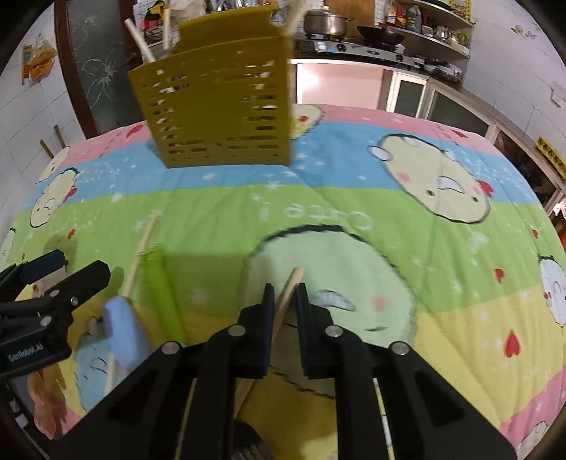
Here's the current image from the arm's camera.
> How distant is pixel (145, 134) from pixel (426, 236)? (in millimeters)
398
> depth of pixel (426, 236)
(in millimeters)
151
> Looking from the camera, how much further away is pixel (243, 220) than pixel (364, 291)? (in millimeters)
38
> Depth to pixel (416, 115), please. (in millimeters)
1149
